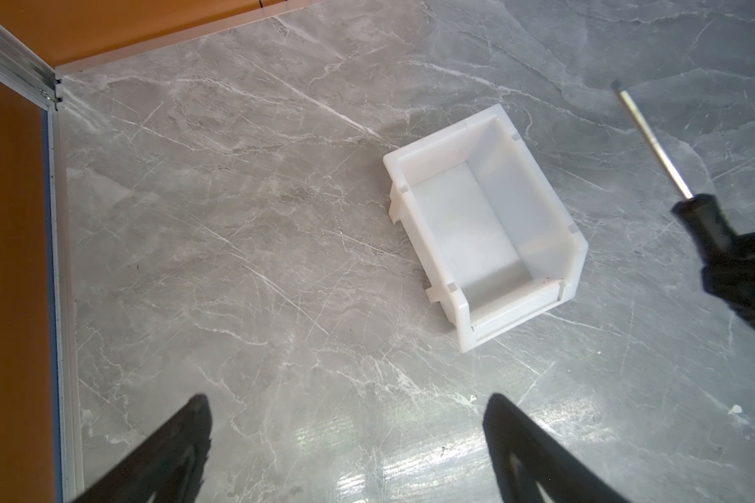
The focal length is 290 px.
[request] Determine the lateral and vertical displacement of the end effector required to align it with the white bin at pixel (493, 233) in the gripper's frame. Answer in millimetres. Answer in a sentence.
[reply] Go 158 mm right and 41 mm down.
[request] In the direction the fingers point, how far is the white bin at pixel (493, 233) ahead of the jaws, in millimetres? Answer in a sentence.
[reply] That'd be 229 mm.
